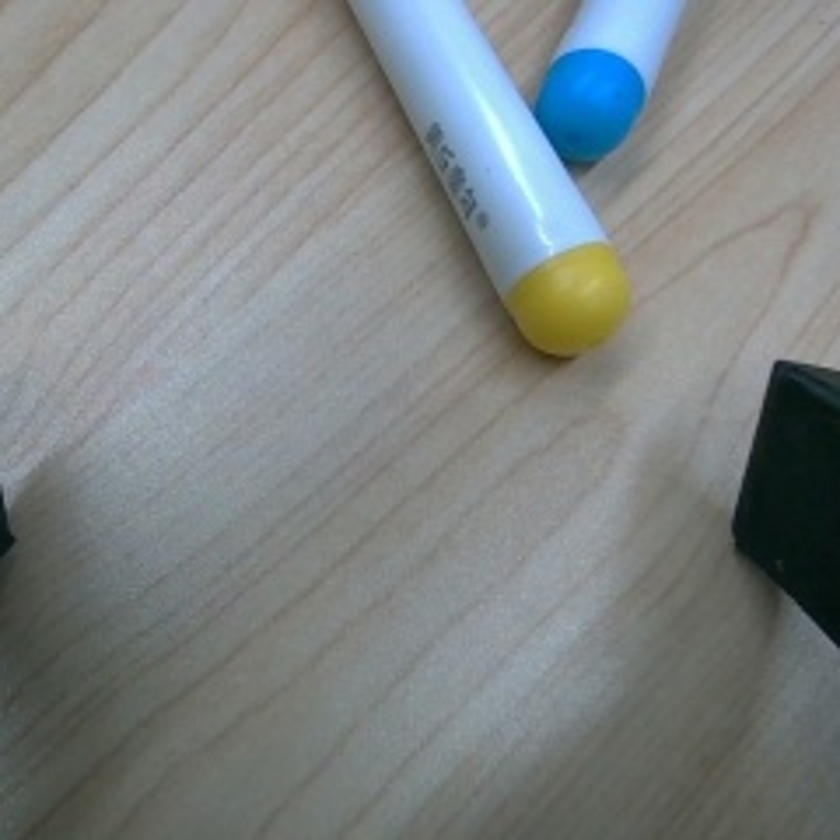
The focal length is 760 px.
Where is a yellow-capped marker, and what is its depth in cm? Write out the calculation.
Location: (526, 215)
Edge pixels: (445, 188), (544, 137)
Size in the image = sqrt((544 - 445)^2 + (188 - 137)^2) = 111 px
Real size ≈ 1.4 cm
Depth = focal length * real size / size in the image = 760 * 1.4 / 111 = 9.6 cm
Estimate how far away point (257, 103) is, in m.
0.12
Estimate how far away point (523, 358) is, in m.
0.10
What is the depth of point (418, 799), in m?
0.08
